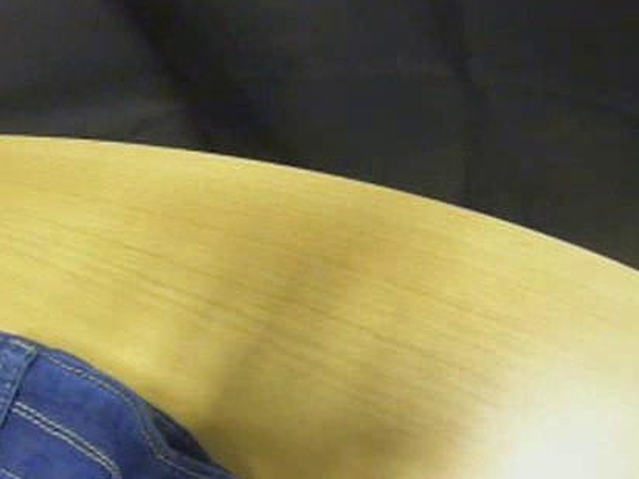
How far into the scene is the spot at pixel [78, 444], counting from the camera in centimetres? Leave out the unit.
13.2
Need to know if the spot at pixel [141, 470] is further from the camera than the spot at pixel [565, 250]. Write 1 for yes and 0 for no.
0
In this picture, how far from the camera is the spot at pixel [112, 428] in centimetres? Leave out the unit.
13.6
